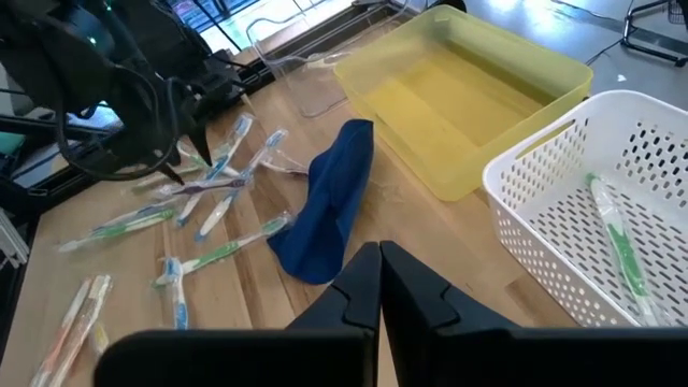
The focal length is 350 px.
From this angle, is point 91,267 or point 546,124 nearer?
point 546,124

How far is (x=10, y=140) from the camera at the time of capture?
2664mm

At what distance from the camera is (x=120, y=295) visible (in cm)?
42.6

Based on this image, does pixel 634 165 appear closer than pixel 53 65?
No

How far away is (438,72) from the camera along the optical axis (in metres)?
0.498

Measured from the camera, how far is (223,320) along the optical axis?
36.2cm

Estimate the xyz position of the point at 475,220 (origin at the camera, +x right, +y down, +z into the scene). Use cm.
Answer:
(12.3, 2.7, 34.4)

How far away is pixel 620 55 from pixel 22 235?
84.00 inches

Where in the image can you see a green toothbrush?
[619,242]

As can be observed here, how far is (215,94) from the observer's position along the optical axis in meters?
0.590

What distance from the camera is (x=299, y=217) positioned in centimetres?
38.2

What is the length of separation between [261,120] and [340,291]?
20.94 inches

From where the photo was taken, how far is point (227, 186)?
489 millimetres

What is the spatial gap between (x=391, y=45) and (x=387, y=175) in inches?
8.21

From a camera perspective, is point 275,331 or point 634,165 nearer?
point 275,331

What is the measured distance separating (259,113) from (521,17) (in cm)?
199.1

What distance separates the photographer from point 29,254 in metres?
0.540

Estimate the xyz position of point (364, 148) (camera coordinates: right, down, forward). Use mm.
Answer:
(16, -52, 404)
